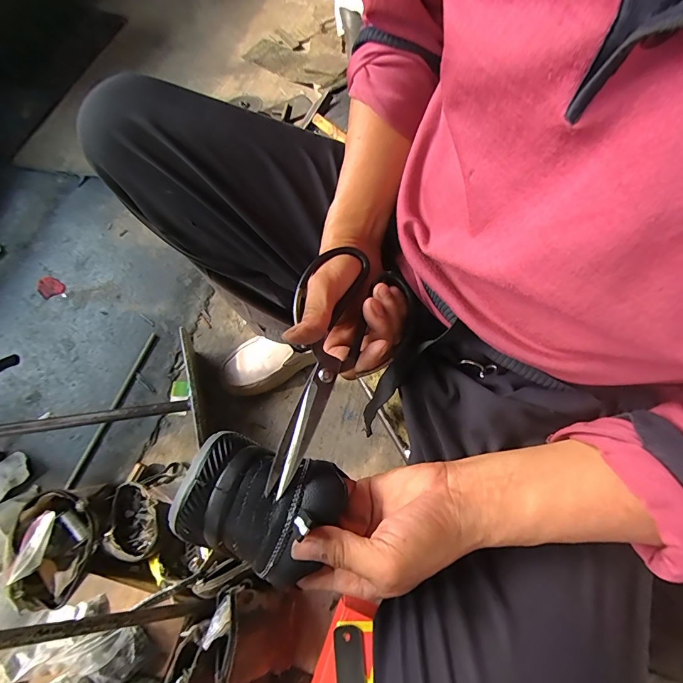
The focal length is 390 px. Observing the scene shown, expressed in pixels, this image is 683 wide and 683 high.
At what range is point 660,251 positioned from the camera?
0.554ft

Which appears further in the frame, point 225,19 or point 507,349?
point 225,19

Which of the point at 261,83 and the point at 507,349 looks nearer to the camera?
the point at 507,349

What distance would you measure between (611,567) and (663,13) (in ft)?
0.952

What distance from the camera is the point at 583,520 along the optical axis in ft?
0.768

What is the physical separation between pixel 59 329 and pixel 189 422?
0.307 m

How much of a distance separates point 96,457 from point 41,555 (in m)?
0.163

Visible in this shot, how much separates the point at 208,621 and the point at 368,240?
515 mm

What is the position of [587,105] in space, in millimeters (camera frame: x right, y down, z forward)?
(102, -98, 160)

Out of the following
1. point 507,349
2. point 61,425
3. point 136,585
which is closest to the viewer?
point 507,349

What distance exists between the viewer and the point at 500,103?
0.199 meters

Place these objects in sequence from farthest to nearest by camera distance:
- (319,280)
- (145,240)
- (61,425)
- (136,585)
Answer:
1. (145,240)
2. (61,425)
3. (136,585)
4. (319,280)

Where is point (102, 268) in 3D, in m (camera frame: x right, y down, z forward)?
(-0.479, -0.147, 0.775)

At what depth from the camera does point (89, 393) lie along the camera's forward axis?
0.671 metres

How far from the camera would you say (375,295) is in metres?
0.321

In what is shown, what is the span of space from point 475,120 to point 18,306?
0.838 meters

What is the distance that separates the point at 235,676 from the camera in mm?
456

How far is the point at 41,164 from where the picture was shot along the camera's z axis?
0.793 m

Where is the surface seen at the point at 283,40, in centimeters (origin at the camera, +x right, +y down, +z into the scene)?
(-15.0, -77.6, 99.5)

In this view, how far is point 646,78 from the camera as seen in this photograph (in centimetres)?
14.2

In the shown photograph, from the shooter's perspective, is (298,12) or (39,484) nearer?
(39,484)

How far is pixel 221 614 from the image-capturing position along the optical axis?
1.576ft

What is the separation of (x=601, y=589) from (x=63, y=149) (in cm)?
108.8
